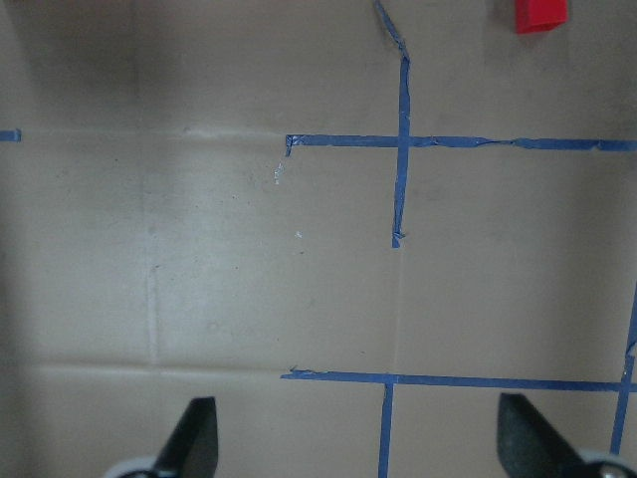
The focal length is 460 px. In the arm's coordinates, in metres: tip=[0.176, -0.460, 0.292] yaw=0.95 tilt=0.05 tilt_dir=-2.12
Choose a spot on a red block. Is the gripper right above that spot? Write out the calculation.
Red block: pixel (535, 15)
Where the gripper would land: (347, 262)
Error right in the image ≈ 0.159 m
Error up in the image ≈ 0.211 m
Image right, in the arm's axes = (cos(yaw), sin(yaw)) = (cos(0.95), sin(0.95)) = (0.582, 0.813)
Image up, in the arm's axes = (-sin(yaw), cos(yaw)) = (-0.813, 0.582)
Move = error right × image right + error up × image up = 0.159 × (0.582, 0.813) + 0.211 × (-0.813, 0.582) = (-0.079, 0.252) m
New position = tip + move = (0.176, -0.460) + (-0.079, 0.252) = (0.097, -0.208) m
Length of the move = √((-0.079)² + 0.252²) = 0.264 m
Lined up (within 0.02 m)? 0.264 ≥ 0.02, so no
